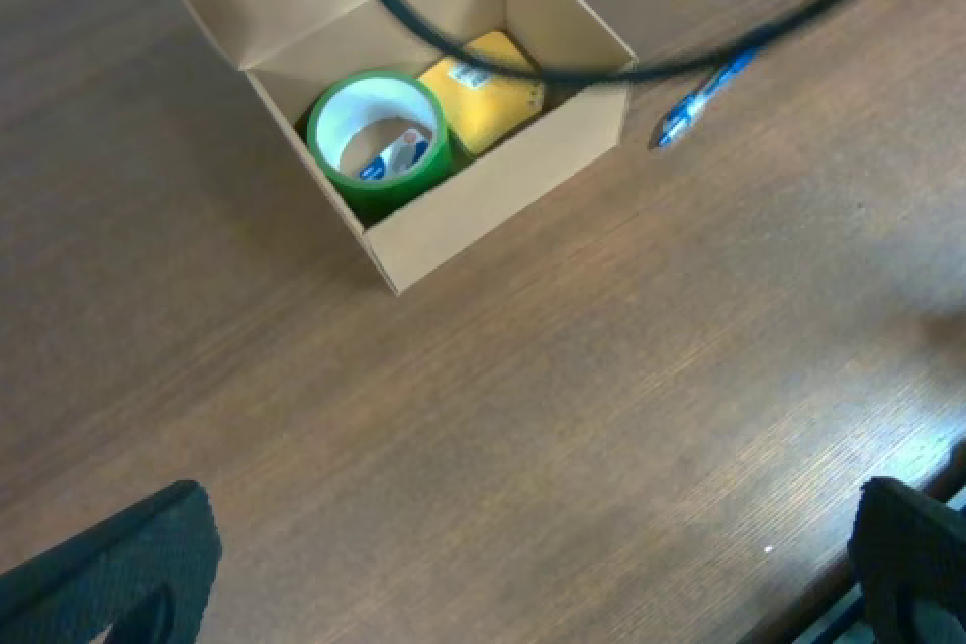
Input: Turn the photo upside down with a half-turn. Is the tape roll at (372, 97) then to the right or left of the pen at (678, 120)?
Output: Right.
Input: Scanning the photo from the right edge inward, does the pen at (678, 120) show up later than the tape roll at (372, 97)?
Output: No.
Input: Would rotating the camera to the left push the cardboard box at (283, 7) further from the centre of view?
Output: No.
